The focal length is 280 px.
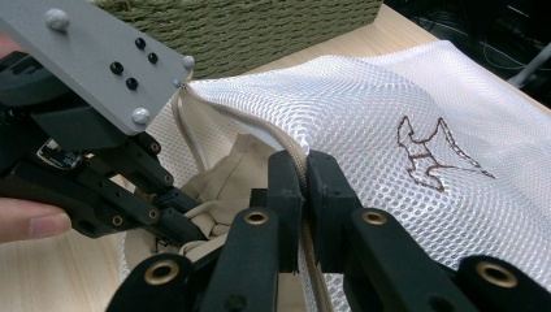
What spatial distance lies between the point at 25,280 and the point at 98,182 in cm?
13.3

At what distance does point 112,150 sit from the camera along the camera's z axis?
15.4 centimetres

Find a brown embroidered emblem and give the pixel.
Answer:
(435, 156)

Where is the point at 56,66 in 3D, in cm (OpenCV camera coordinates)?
(-6.7, -2.7, 8.5)

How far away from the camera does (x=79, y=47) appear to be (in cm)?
9.2

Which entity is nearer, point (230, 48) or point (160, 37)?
point (160, 37)

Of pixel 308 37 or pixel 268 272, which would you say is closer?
pixel 268 272

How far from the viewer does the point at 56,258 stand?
0.688ft

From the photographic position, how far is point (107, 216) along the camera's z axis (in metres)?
0.140

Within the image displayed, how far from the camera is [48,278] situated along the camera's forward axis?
202 millimetres

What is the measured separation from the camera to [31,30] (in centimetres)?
8.2

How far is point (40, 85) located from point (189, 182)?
13.3 centimetres

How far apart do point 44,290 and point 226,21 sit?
266mm

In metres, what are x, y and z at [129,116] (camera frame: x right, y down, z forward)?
(-0.051, -0.014, 0.099)

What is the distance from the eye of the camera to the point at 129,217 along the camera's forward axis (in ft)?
0.494

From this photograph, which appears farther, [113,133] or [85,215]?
[85,215]

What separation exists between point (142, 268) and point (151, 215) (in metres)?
0.108

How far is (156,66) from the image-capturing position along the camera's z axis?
0.120m

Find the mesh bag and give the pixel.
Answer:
[389,130]
